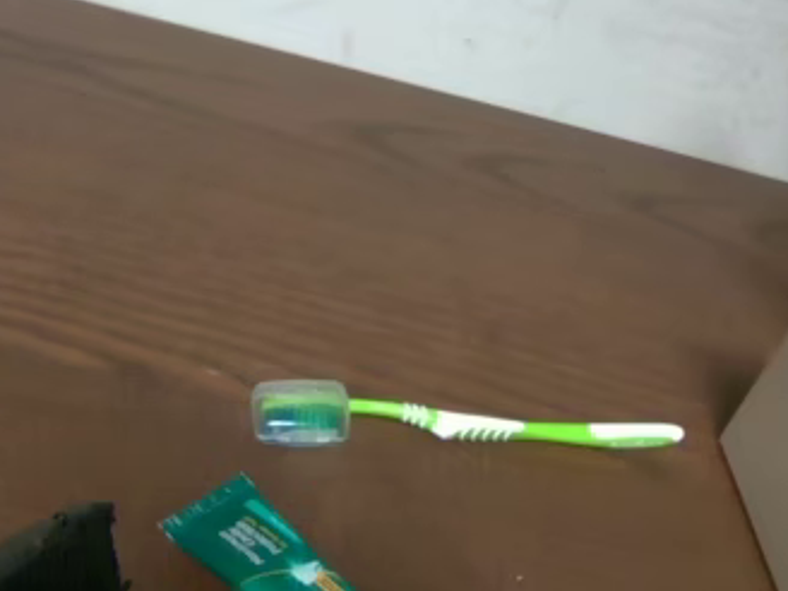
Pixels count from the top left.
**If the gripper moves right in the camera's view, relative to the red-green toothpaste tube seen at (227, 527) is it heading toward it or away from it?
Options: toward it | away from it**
away from it

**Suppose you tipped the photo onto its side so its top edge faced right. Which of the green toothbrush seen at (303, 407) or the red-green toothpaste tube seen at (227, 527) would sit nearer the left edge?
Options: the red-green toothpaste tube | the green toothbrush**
the red-green toothpaste tube

